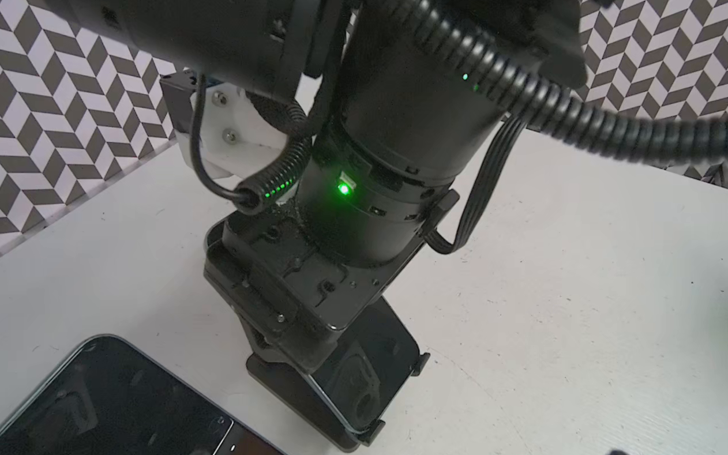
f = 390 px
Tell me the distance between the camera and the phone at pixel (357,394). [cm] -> roughly 24.3 cm
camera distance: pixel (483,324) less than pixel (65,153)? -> yes
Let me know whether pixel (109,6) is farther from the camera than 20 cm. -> no
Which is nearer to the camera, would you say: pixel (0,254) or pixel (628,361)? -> pixel (628,361)
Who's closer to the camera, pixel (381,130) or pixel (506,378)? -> pixel (381,130)
